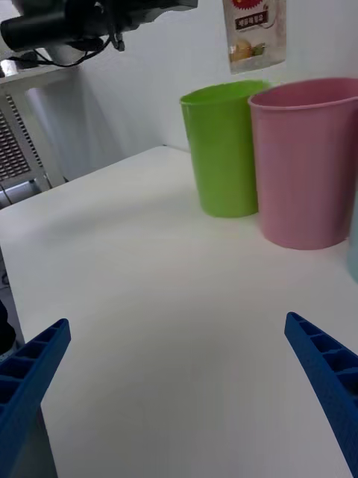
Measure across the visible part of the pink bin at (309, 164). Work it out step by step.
True size ≈ 26.3 cm
Edge pixels: (303, 81), (303, 249)
Size in pixels = 249 − 81 = 168 px
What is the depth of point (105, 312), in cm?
43.1
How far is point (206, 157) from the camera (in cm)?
51.7
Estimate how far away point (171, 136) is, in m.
0.970
